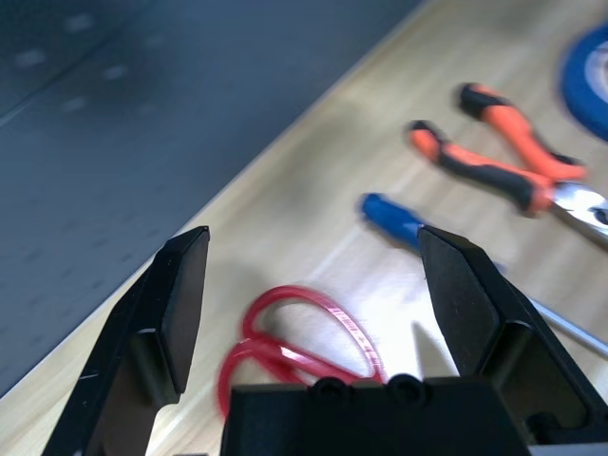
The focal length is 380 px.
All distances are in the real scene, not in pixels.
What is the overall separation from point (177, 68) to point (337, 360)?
0.189m

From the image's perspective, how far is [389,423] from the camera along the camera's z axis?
5.7 cm

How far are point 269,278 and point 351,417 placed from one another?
20.4 centimetres

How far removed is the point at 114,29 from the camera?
17.0cm

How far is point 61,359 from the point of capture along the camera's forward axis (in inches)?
9.72

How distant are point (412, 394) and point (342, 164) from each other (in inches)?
9.62

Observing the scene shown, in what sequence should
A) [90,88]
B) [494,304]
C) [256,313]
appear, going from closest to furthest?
[494,304], [90,88], [256,313]

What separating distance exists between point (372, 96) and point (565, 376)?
11.35 inches

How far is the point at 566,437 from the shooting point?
62 millimetres

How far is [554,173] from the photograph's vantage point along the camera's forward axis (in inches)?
9.20

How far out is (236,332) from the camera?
0.247 meters

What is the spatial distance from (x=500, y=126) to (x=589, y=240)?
9.6cm

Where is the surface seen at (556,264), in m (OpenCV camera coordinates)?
(0.147, 0.020, 0.216)

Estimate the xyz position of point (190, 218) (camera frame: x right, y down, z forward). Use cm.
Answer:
(-8.3, -0.8, 27.7)

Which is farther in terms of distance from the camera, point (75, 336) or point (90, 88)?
point (75, 336)

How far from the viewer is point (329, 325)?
23.5 cm

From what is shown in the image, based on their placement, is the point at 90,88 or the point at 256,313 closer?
the point at 90,88

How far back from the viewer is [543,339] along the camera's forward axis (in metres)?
0.076

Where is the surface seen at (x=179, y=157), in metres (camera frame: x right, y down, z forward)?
(-0.079, -0.046, 0.236)

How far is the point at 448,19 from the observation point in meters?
0.351

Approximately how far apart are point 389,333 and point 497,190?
0.395ft

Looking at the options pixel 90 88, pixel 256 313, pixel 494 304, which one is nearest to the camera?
pixel 494 304

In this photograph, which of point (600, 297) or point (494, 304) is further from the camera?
point (600, 297)
